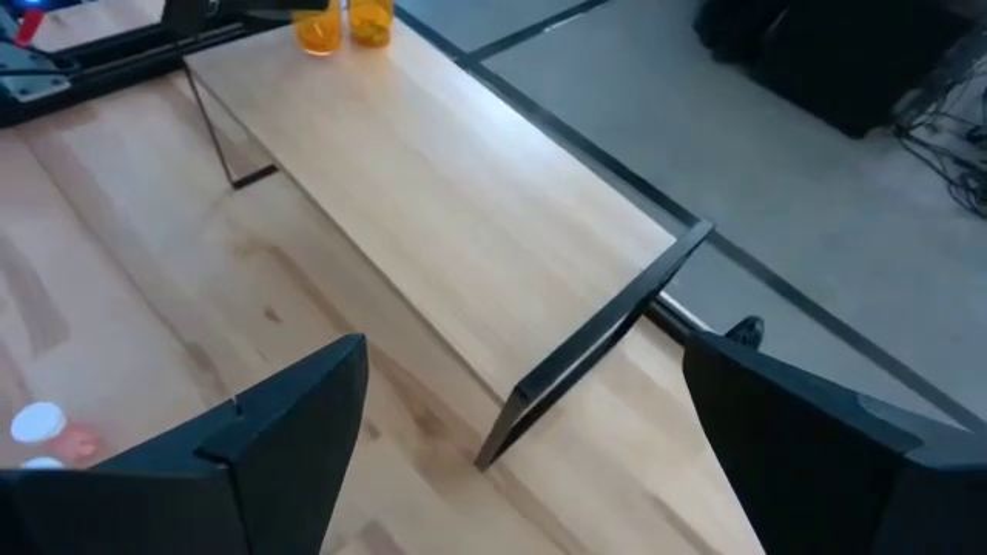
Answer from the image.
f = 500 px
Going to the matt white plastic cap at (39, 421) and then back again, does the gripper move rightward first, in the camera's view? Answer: No.
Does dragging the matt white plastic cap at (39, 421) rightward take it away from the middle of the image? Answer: No.
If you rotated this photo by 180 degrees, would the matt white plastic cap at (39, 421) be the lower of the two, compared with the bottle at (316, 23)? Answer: No.
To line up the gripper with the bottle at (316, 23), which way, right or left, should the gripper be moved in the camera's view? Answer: Left.
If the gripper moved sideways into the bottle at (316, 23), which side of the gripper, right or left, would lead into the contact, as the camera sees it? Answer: Left.
